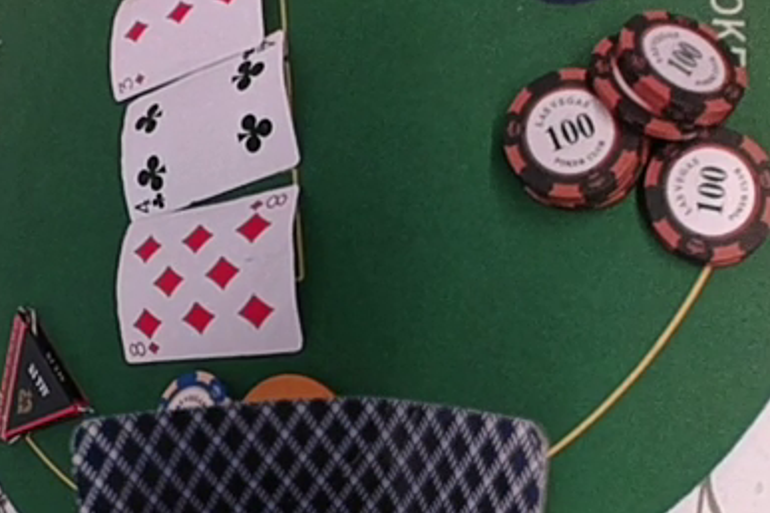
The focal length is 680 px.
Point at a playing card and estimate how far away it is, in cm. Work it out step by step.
Pixel: (205, 287)
Edges: (204, 207), (215, 356)
Apparent size = √((215 − 204)² + (356 − 207)²) = 149 px
Actual size ≈ 5.8 cm
Depth = focal length × actual size ÷ apparent size = 680 × 5.8 ÷ 149 = 26.5 cm
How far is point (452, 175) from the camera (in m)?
0.210
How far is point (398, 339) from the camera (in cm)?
21.5
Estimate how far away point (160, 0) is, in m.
0.283
